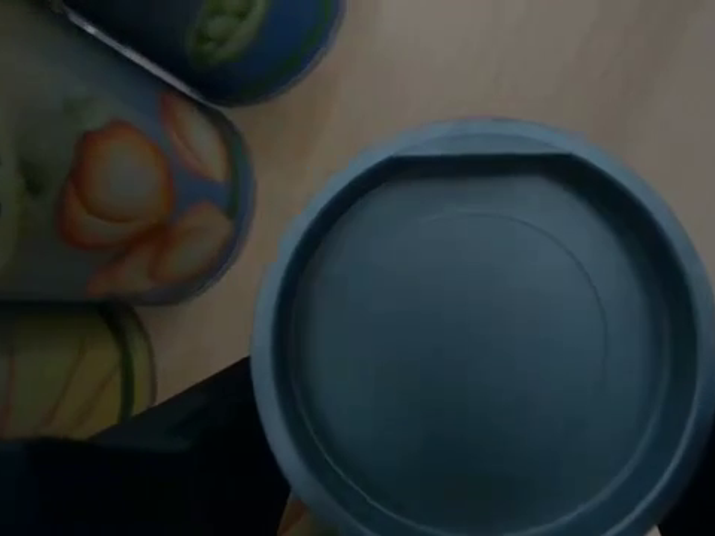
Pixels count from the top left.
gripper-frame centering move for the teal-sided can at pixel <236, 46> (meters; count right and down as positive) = -0.058, -0.068
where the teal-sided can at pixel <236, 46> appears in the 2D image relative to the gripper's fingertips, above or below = above
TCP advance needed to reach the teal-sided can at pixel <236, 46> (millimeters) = 38
